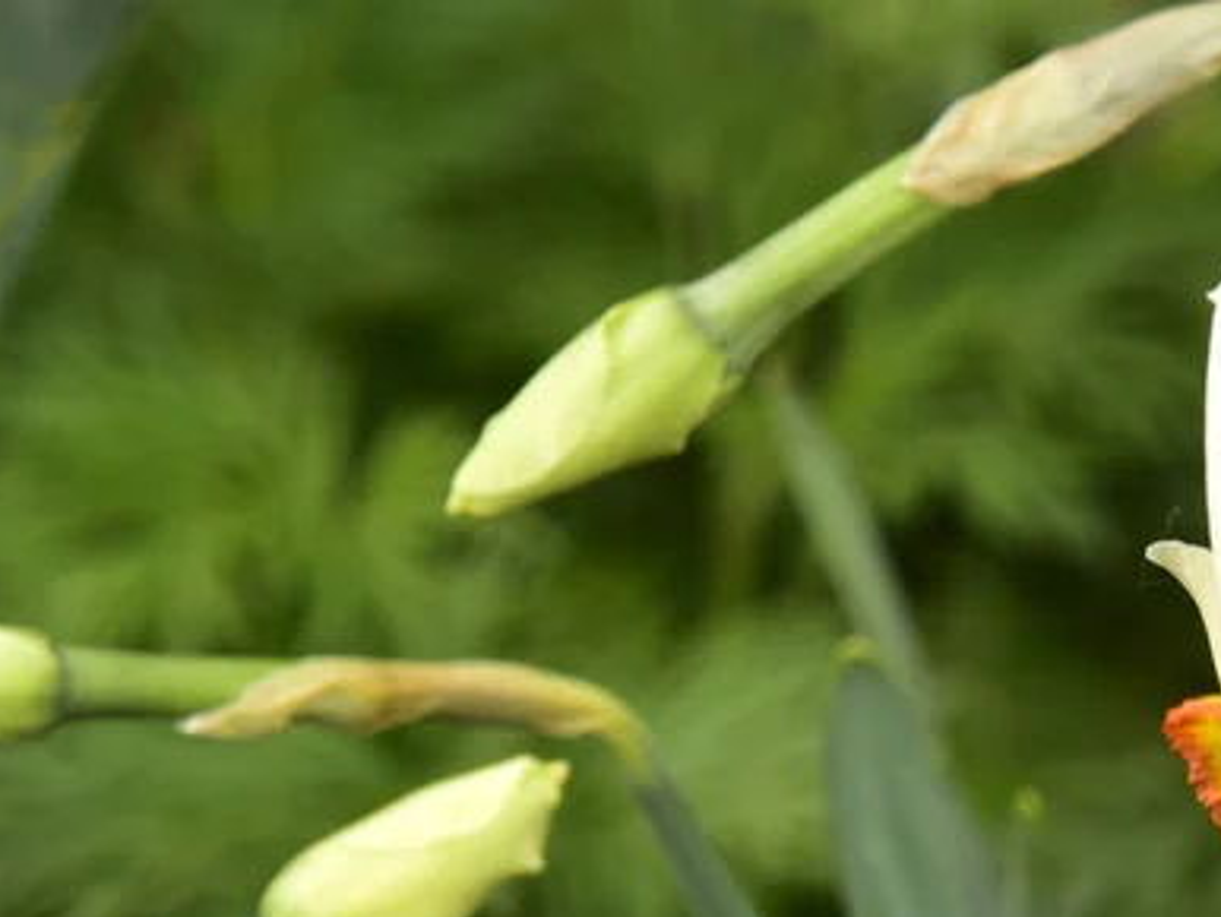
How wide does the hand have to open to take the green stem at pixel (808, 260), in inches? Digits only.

0.3

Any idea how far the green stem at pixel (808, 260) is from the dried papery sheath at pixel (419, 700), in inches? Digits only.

2.0

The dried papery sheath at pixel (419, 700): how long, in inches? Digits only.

1.5

